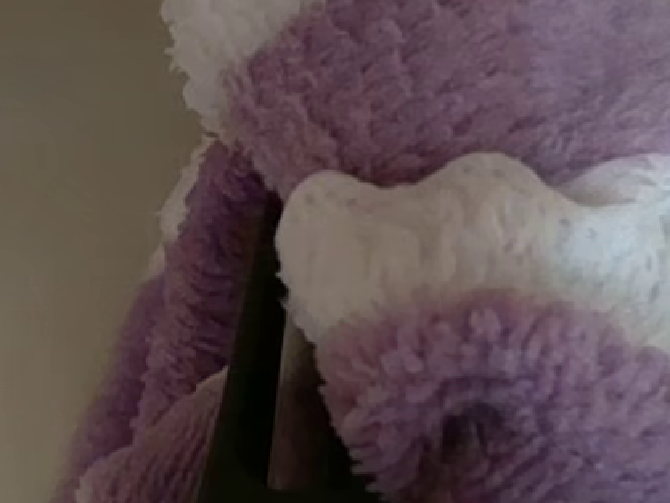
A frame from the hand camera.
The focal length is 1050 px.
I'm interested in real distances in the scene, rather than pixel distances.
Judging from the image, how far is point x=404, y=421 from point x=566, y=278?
Looks like 0.017 m.
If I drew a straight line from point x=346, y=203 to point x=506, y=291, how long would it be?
Roughly 0.017 m in a straight line.
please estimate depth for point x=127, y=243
0.189 m from the camera.
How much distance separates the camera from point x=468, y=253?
Maybe 0.084 m.
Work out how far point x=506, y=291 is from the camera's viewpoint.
Estimated at 0.082 m.
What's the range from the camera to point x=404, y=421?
About 0.082 m.
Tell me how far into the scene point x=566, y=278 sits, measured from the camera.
Its depth is about 0.084 m.
